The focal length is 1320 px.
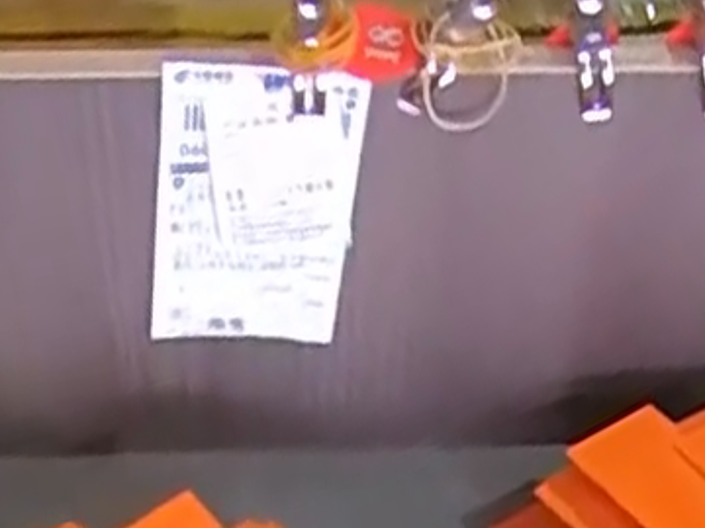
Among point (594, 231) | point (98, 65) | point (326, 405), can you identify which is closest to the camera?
point (98, 65)

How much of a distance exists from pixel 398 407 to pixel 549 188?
5.33 inches

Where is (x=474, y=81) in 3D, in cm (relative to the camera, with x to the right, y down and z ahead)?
(4.5, -6.7, 47.9)

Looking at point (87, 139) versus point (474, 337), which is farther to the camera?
point (474, 337)

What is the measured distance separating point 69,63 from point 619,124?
20.6cm

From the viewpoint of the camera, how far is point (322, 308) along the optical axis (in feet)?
1.799

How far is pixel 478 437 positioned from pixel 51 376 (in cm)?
19.4

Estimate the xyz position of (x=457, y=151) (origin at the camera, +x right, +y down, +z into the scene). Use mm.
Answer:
(39, -42, 493)

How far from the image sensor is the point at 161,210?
1.651 ft

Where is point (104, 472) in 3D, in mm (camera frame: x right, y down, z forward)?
(-112, 95, 600)

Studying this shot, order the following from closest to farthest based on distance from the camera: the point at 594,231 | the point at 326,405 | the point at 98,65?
the point at 98,65 → the point at 594,231 → the point at 326,405

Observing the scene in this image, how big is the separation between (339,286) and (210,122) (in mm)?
97

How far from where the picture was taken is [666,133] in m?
0.497

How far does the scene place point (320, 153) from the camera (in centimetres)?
49.8

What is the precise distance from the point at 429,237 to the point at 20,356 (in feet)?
0.615

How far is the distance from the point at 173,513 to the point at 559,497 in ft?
0.516

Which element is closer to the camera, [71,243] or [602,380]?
[71,243]

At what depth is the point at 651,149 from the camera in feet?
1.648

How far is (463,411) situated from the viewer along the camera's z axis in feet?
1.952

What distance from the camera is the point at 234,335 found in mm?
557

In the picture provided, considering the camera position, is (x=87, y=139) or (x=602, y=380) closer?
(x=87, y=139)

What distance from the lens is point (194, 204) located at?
50.8 centimetres

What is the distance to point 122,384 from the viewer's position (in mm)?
574
